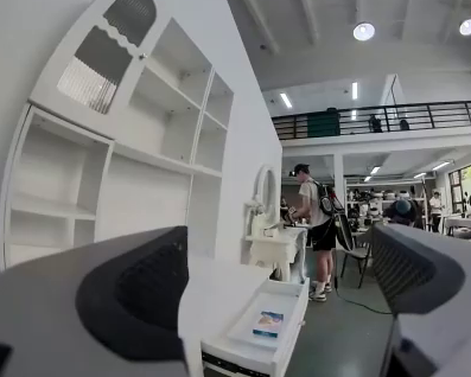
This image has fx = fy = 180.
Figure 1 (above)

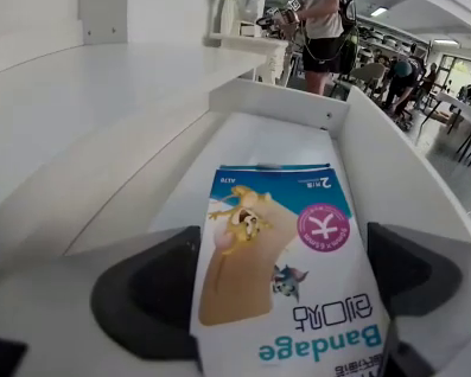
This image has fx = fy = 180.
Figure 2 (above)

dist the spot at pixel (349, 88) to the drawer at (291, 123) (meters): 1.71
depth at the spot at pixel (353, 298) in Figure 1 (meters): 1.74
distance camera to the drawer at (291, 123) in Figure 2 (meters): 0.32
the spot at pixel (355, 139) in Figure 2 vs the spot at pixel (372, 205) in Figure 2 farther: spot at pixel (355, 139) in Figure 2
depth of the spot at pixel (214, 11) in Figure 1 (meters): 1.15
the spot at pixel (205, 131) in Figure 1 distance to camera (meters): 1.25
